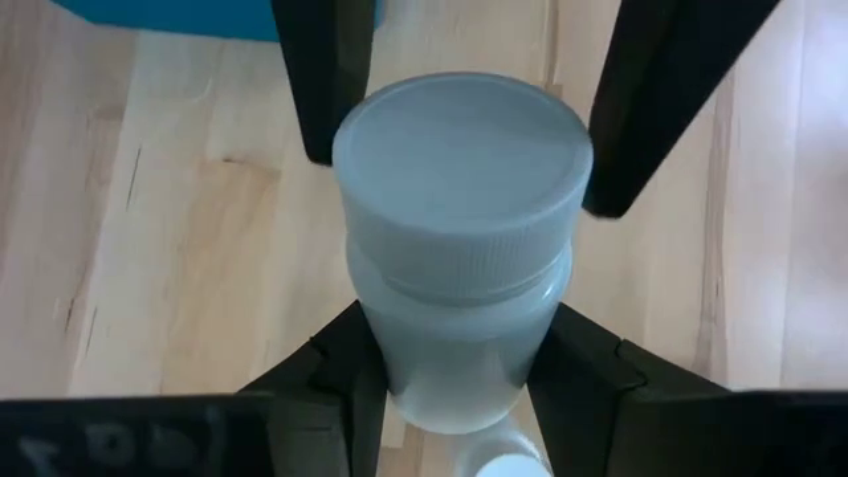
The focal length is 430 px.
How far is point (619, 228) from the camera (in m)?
0.255
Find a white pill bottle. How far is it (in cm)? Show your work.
Position in the image: (464, 146)
Endpoints: (348, 268), (570, 237)
Size in pixels = √((570 − 348)² + (268 − 237)²) = 224 px
True size ≈ 3.5 cm
Depth = focal length × true size / size in pixels = 430 × 3.5 / 224 = 6.7 cm
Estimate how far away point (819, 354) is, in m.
0.258
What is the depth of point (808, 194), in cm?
26.5
